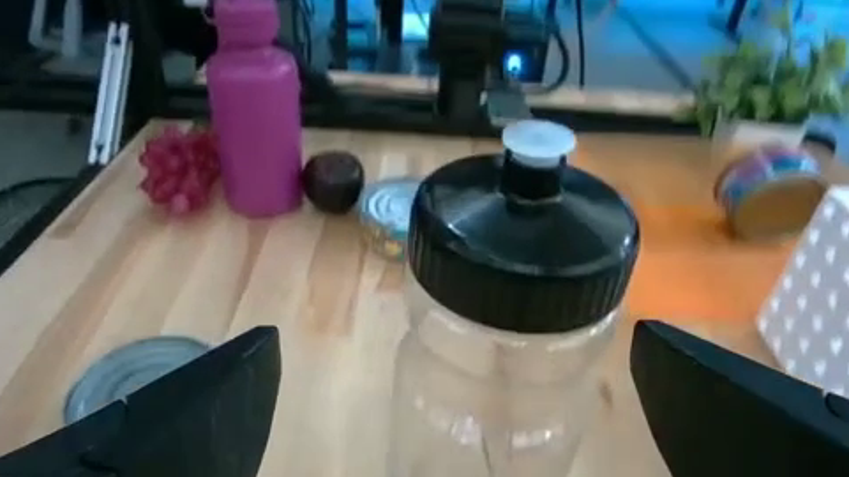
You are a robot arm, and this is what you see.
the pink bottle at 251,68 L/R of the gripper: Left.
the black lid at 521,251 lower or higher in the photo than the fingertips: Higher.
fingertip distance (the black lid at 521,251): 46mm.
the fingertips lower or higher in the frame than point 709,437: Higher.
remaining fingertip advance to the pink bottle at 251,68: 369mm.
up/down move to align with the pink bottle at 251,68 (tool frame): 36mm up.
